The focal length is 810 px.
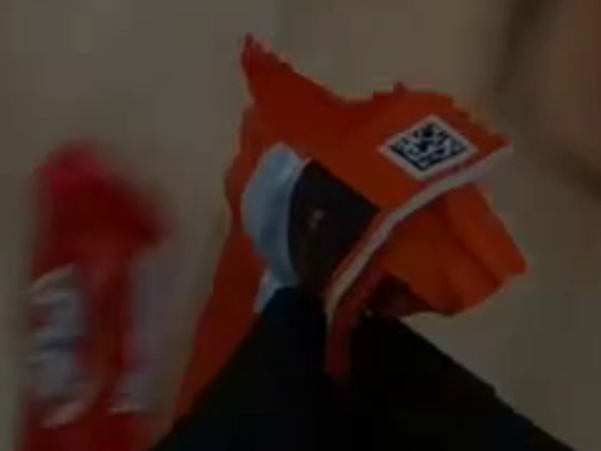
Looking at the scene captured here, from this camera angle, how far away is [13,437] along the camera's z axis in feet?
0.637

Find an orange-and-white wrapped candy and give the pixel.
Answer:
(366,209)

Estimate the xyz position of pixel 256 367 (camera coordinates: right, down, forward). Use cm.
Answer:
(-0.4, 1.4, 8.0)

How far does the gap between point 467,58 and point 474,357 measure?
0.305 ft

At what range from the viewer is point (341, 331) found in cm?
9.1

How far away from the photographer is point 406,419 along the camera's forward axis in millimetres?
71

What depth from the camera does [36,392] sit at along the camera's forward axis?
7.65 inches

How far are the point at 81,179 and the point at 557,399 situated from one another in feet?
0.592

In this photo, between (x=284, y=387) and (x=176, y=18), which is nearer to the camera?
(x=284, y=387)

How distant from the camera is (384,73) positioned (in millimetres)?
225

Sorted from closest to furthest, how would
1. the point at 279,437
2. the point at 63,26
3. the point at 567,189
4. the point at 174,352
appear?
the point at 279,437
the point at 63,26
the point at 174,352
the point at 567,189

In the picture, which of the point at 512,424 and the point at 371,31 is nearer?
the point at 512,424

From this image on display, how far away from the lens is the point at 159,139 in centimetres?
19.8

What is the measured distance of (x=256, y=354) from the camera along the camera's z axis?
84mm

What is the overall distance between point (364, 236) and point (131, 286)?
0.116 meters

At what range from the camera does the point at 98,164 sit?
7.55 inches

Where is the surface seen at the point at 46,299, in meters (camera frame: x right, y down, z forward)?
(-0.061, 0.018, 0.192)

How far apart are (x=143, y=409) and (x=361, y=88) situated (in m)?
0.103
